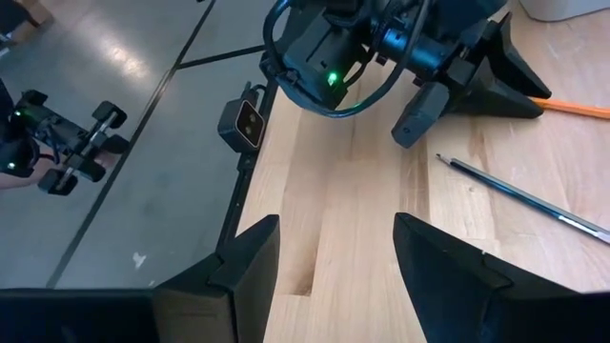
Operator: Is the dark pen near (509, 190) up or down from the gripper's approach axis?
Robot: down
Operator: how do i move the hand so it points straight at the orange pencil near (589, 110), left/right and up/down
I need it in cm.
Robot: 21.6 to the right and 1.7 up
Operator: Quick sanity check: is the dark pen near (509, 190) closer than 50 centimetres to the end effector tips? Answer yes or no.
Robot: yes
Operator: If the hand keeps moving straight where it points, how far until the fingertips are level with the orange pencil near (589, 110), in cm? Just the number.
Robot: 15.2
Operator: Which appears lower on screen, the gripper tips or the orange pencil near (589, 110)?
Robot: the gripper tips
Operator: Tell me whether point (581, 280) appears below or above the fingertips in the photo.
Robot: below
